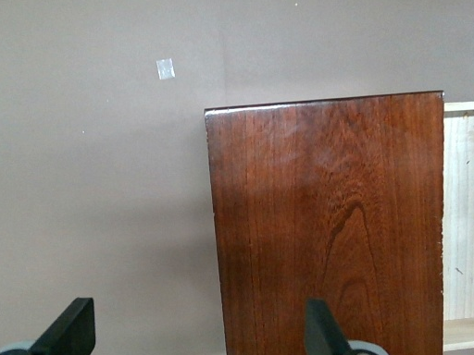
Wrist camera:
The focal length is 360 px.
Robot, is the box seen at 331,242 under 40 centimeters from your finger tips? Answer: Yes.
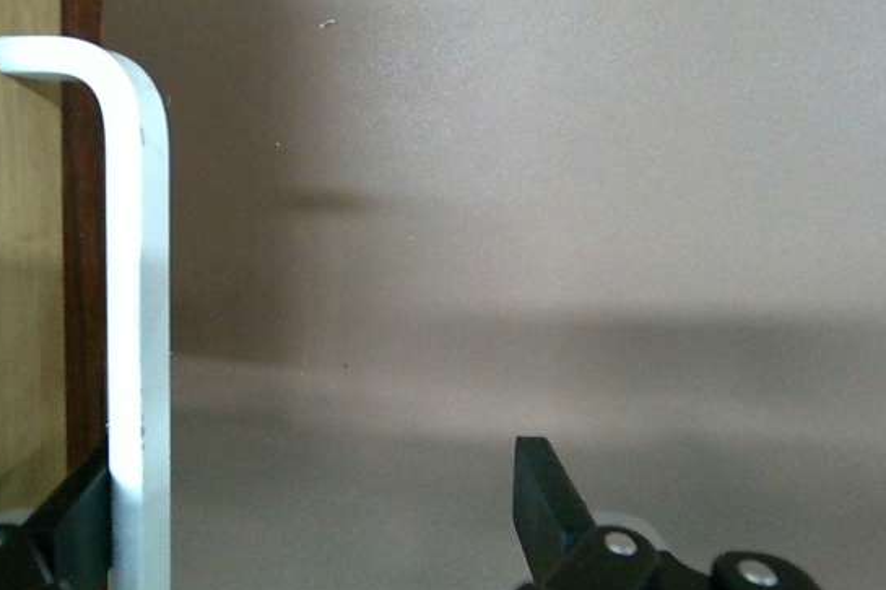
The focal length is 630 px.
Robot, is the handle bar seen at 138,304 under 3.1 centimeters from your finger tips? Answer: No.
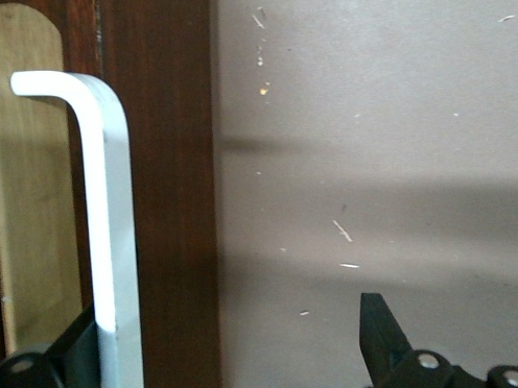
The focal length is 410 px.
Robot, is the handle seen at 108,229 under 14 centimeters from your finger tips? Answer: Yes.
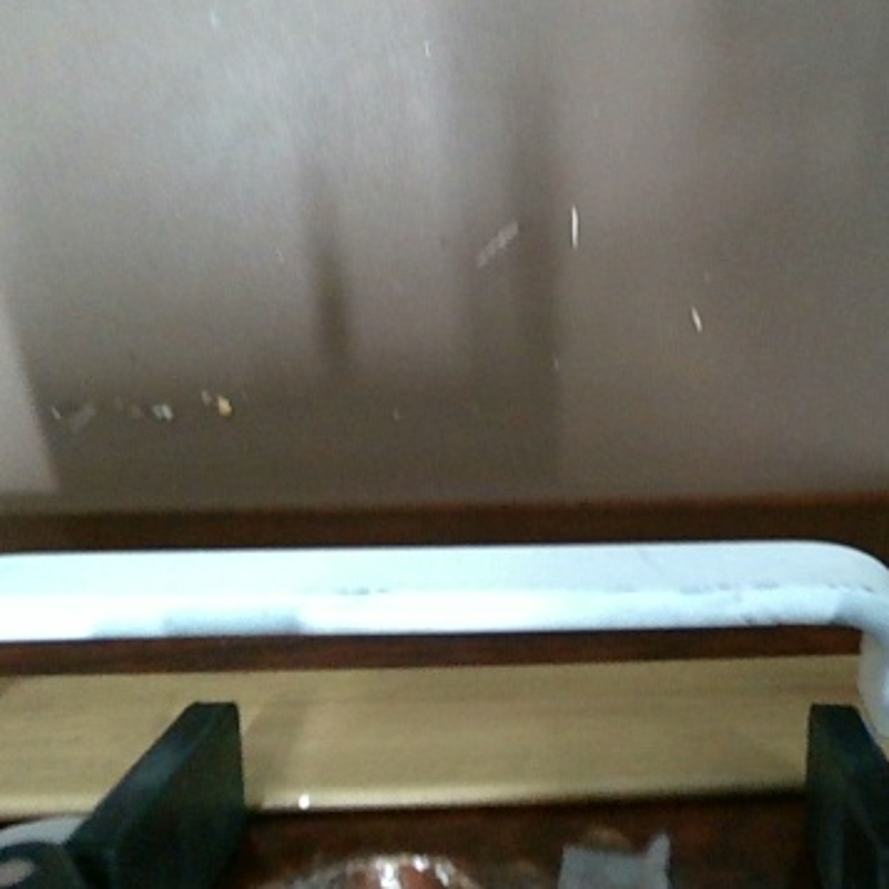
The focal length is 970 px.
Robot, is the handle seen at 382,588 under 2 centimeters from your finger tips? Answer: No.
